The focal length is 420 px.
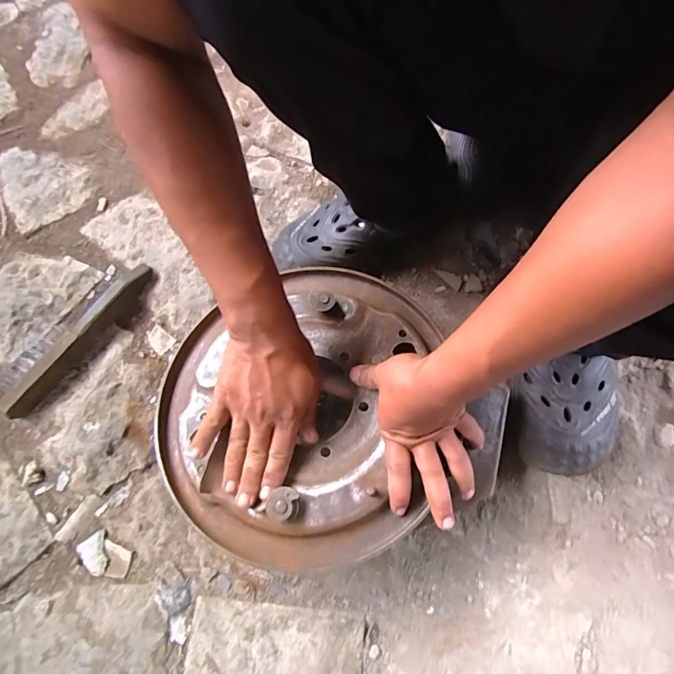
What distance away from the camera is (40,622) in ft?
1.505

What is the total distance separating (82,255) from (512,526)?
659mm

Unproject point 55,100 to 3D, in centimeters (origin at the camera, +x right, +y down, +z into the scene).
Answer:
(-46.7, -39.5, 72.7)

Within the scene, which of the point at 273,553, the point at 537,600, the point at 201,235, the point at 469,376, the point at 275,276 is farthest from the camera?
the point at 537,600

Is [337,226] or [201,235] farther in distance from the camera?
[337,226]

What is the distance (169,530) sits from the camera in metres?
0.484

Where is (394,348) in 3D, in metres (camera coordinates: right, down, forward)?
(0.062, 0.012, 0.445)

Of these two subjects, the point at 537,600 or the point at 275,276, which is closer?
the point at 275,276

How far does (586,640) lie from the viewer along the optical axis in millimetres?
423

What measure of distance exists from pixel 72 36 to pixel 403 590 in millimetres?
1001

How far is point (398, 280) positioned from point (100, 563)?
1.597ft

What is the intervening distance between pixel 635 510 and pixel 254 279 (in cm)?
48.4

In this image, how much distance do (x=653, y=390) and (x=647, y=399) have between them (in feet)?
0.044

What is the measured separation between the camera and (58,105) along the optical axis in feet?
2.376

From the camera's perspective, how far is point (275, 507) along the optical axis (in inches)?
14.61

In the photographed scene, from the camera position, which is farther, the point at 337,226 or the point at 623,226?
the point at 337,226

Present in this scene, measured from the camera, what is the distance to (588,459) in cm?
42.0

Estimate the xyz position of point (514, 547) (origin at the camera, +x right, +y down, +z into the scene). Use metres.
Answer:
(0.197, 0.232, 0.458)

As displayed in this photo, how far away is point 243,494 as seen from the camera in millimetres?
384

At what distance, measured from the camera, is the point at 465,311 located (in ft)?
1.814

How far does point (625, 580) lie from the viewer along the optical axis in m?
0.437

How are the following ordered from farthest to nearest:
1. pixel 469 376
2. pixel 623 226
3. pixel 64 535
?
pixel 64 535, pixel 469 376, pixel 623 226

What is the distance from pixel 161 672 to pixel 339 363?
0.356 meters
